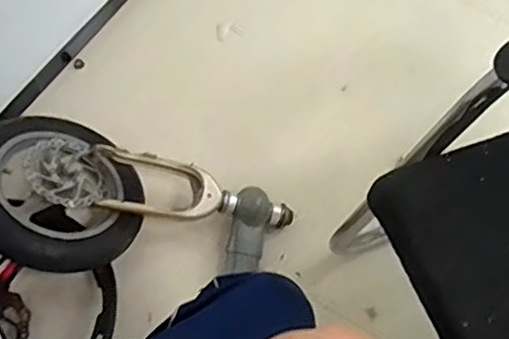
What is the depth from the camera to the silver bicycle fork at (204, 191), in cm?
105.0
